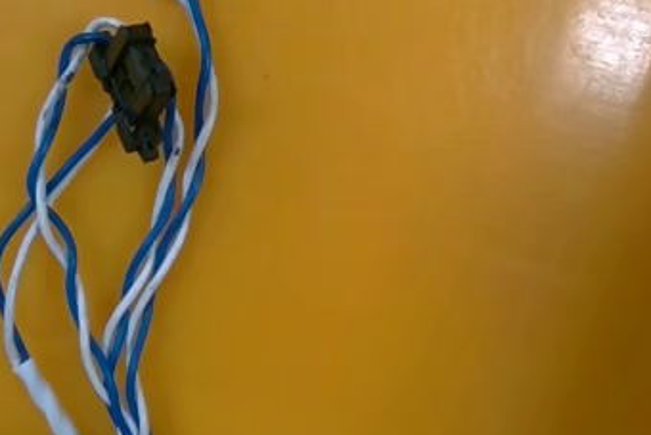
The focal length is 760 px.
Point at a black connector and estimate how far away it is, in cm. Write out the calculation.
Pixel: (138, 87)
Edges: (115, 31), (160, 143)
Apparent size = √((160 − 115)² + (143 − 31)²) = 121 px
Actual size ≈ 1.3 cm
Distance = focal length × actual size ÷ apparent size = 760 × 1.3 ÷ 121 = 8.2 cm
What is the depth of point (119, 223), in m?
0.097
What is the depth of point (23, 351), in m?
0.096
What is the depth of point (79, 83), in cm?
9.2
